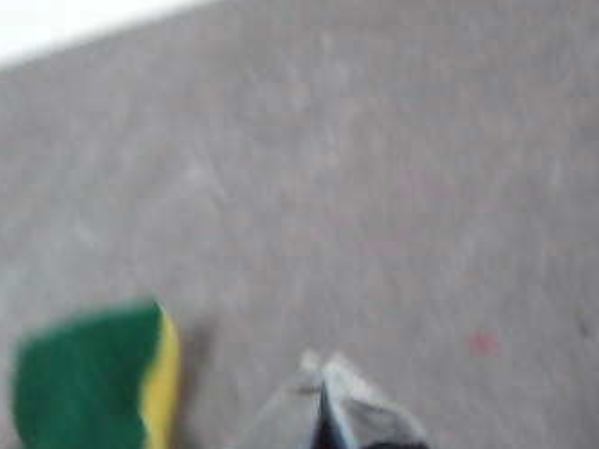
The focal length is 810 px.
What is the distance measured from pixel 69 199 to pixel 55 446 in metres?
0.260

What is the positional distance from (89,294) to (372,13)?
1.020 feet

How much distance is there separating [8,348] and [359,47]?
30.4 centimetres

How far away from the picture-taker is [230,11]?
0.722m

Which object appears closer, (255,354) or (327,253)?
(255,354)

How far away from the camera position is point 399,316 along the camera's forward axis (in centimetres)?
33.2

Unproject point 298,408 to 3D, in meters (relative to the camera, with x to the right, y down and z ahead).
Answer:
(0.000, 0.025, 0.110)

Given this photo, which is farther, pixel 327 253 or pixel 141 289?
pixel 141 289

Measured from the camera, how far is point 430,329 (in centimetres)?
31.9

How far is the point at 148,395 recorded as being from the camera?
320 mm

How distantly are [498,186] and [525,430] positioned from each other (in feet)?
0.465

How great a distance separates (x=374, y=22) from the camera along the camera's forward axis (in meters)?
0.591

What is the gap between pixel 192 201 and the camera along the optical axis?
1.540 ft

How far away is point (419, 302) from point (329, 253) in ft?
0.206

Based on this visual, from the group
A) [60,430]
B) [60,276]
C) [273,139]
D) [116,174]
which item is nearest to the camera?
[60,430]

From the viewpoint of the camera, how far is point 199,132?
0.542 metres

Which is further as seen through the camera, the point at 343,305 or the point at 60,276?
the point at 60,276

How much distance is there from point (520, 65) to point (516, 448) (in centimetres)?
26.4

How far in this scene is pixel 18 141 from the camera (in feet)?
2.095

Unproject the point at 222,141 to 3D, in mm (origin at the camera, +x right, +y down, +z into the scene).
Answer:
(-49, -53, 517)

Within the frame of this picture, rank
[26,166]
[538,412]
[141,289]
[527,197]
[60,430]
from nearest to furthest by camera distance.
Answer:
1. [538,412]
2. [60,430]
3. [527,197]
4. [141,289]
5. [26,166]

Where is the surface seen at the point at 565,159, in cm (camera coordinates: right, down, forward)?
(12.4, -3.0, 37.7)

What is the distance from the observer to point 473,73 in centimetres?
47.6
